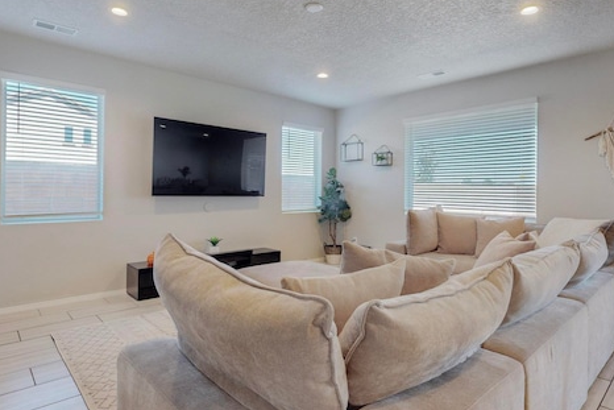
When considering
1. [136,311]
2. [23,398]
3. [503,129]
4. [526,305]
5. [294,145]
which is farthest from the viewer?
[294,145]

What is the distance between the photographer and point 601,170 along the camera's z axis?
3.74 meters

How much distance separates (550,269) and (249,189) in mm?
3790

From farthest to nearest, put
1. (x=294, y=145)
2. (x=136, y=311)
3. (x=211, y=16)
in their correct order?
(x=294, y=145), (x=136, y=311), (x=211, y=16)

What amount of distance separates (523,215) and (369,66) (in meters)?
2.38

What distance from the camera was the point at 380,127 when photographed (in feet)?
18.0

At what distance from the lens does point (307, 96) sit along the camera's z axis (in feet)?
17.5

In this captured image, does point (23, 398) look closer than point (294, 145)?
Yes

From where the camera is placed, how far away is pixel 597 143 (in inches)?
148

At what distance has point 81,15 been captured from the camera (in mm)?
2811

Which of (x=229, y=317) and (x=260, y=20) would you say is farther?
(x=260, y=20)

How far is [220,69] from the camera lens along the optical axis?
13.5 feet

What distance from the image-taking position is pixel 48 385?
2171 millimetres

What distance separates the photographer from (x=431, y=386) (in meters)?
1.04

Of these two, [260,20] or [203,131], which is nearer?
[260,20]

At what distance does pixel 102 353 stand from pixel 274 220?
308 centimetres

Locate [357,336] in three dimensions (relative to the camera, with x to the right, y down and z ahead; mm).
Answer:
(118, 310, 895)

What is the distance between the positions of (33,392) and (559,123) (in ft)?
16.3

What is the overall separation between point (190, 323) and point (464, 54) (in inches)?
148

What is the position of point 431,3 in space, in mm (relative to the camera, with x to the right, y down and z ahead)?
(897, -1466, 2669)

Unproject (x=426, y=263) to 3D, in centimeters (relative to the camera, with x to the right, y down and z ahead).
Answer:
(47, 23, 152)

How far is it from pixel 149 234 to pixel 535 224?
4.17 m

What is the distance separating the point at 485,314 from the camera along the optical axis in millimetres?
1142
